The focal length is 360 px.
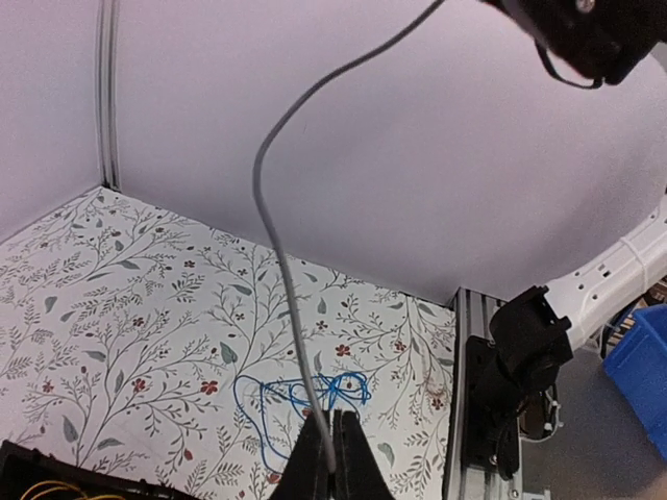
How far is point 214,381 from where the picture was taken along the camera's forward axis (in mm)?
340

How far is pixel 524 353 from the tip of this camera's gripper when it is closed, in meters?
0.263

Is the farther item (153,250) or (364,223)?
(364,223)

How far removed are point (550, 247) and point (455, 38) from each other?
13.44 inches

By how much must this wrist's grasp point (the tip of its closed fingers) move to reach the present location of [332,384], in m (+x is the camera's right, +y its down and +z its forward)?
(0.002, 0.101, 0.274)

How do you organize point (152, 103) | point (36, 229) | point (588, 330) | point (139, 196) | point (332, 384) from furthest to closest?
point (139, 196), point (152, 103), point (36, 229), point (332, 384), point (588, 330)

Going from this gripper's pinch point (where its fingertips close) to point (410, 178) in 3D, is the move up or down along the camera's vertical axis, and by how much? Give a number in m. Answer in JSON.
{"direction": "up", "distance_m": 0.148}

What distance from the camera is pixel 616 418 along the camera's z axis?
1.175ft

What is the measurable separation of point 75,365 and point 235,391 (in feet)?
0.599

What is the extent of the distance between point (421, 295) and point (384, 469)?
0.345 meters

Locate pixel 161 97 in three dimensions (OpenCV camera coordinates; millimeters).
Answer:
(-302, -264, 548)

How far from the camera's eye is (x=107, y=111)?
0.576 metres

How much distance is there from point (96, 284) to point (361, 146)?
41.9 cm

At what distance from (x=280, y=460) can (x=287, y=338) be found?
0.155 meters

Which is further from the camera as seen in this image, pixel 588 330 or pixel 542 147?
pixel 542 147

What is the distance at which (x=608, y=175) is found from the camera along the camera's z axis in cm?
40.2

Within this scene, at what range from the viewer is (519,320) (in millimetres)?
307

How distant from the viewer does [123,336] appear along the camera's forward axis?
1.159 ft

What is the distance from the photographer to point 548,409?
367 mm

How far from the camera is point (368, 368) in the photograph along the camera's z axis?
39.6 centimetres

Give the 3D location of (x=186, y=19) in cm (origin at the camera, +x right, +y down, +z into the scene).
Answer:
(-23.4, -36.7, 46.4)

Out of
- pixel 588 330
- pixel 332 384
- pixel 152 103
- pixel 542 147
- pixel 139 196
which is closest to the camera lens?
pixel 588 330

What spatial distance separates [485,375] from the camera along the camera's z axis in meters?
0.360

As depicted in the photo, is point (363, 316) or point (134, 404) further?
point (363, 316)

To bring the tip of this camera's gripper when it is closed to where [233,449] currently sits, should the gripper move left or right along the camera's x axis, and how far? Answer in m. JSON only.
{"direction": "left", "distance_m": 0.089}

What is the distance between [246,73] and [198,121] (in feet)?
0.412

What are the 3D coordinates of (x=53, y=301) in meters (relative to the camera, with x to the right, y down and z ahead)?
(-0.358, 0.073, 0.361)
